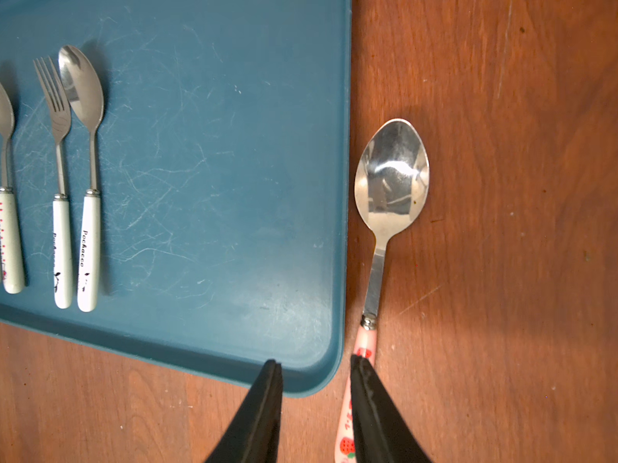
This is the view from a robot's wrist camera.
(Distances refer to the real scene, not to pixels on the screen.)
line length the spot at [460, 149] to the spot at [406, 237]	0.046 m
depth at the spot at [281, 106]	0.146 m
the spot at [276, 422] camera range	0.078 m
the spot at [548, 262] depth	0.110 m
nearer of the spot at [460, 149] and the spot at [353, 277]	The spot at [460, 149]
